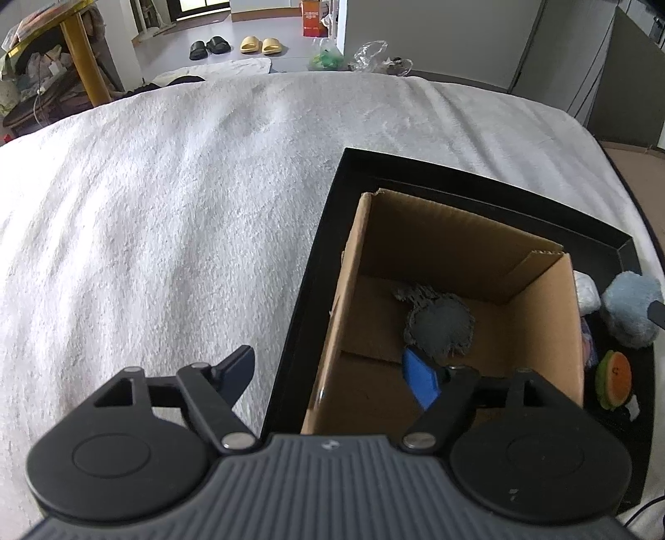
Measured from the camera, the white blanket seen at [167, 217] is 11.2 in away.
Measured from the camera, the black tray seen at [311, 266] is 9.0 in away.
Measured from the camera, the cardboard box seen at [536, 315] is 7.1 in away.
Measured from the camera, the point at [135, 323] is 8.8 in away.
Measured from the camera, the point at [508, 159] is 13.5 in away.
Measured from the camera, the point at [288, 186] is 11.8 in away.
